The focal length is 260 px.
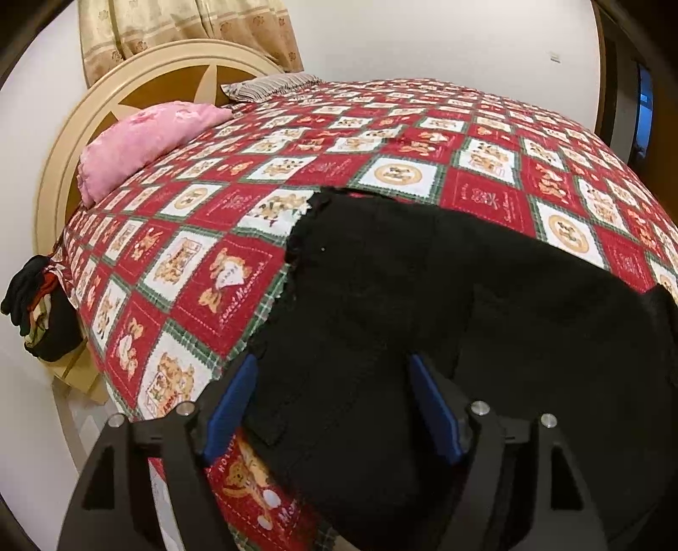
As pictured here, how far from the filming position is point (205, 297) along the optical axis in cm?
18.5

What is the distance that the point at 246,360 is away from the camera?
10.2 centimetres

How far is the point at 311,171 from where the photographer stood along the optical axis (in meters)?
0.292

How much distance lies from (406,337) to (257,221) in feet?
0.602

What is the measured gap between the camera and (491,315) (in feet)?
0.341

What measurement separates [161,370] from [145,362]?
0.025 m

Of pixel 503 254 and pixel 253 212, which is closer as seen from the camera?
pixel 503 254

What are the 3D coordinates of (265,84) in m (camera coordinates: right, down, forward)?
(-0.362, -1.131, 1.073)

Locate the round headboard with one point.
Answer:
(63, 170)

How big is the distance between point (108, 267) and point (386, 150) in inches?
16.67

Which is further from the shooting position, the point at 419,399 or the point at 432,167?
the point at 432,167

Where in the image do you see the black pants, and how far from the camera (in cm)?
(423,305), 10.9 cm

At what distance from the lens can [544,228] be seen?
176mm

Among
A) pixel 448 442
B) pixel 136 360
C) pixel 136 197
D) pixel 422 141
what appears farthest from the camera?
pixel 136 197

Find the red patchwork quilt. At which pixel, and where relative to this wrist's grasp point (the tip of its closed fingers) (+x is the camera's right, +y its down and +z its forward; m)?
(220, 271), offset (-0.089, -0.049, 0.065)

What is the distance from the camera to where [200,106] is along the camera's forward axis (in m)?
0.690

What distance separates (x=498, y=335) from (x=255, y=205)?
249mm

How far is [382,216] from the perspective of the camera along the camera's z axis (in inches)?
5.06

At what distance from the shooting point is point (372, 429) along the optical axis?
0.091 m

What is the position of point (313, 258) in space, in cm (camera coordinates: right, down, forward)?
(-0.9, -1.5, 12.7)

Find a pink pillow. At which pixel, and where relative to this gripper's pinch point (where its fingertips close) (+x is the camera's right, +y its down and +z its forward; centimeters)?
(144, 144), offset (-59.0, -49.0, 43.3)
